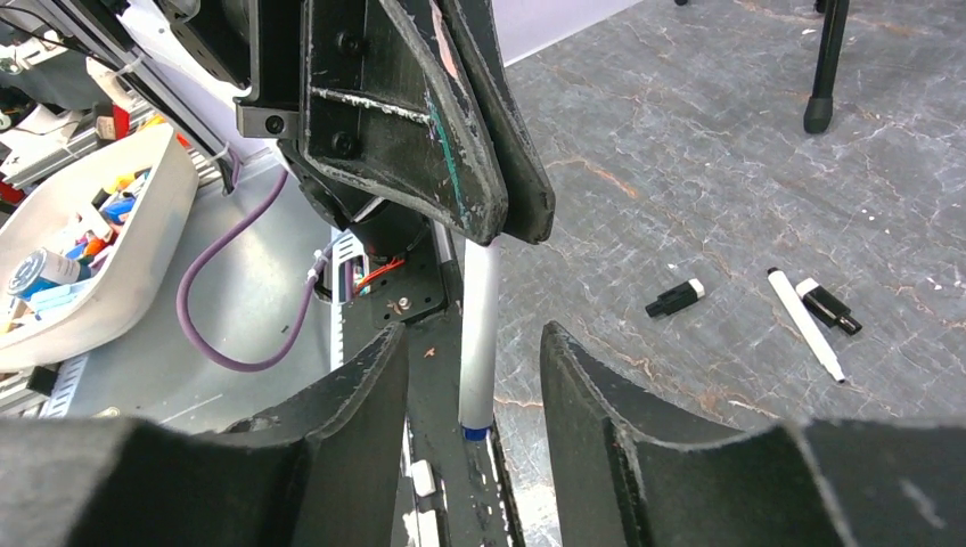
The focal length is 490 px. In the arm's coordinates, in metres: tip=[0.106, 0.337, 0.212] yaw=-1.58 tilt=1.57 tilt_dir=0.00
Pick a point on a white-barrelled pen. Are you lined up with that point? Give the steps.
White-barrelled pen: pixel (779, 282)
Spot straight below the gripper: (593, 497)
Error right in the picture ≈ 0.141 m
Error up in the picture ≈ 0.119 m
Picture right, in the arm's axes = (cos(yaw), sin(yaw)) = (cos(-1.58), sin(-1.58)) = (-0.009, -1.000)
Picture up, in the arm's axes = (-sin(yaw), cos(yaw)) = (1.000, -0.009)
Move = error right × picture right + error up × picture up = 0.141 × (-0.009, -1.000) + 0.119 × (1.000, -0.009) = (0.118, -0.142) m
Goal = tip + move = (0.106, 0.337) + (0.118, -0.142) = (0.224, 0.195) m
Length of the move = √(0.118² + (-0.142)²) = 0.185 m
Lined up (within 0.02 m)? 0.185 ≥ 0.02, so no
